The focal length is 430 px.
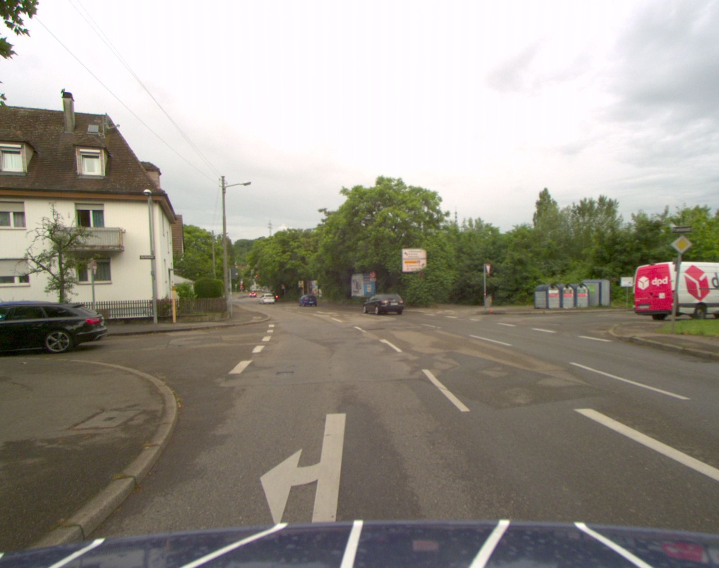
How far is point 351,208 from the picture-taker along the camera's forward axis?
36101mm

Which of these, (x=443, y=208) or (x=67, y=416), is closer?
(x=67, y=416)

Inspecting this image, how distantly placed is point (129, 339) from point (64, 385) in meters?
9.32

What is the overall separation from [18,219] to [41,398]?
2024 centimetres

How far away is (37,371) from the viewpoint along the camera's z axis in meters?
9.28

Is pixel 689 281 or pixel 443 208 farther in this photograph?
pixel 443 208

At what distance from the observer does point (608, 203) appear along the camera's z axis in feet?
126

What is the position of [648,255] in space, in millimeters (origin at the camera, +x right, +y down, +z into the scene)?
(21450, -2054, 32081)

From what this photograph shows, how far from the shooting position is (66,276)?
20.1m

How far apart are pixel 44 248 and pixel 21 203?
7.88 ft

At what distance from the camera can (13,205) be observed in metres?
21.8

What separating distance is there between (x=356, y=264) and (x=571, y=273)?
19.2 metres

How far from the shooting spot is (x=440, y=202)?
36.7 meters

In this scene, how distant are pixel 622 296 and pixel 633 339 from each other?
71.3 ft

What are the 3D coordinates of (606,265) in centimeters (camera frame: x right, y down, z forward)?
(1958, -138, 3420)

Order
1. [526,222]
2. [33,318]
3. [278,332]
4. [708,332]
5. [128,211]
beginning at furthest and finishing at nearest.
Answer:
[526,222], [128,211], [278,332], [708,332], [33,318]

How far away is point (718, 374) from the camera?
8459 millimetres

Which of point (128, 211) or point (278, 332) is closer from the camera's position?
point (278, 332)

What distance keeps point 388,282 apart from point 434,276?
612cm

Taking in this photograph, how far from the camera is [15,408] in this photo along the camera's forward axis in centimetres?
626

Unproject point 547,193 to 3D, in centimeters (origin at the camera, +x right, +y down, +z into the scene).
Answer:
(2364, -1115, 5460)

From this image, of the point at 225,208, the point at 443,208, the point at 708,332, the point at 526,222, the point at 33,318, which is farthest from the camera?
the point at 526,222

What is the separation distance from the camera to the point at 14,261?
21.9 meters
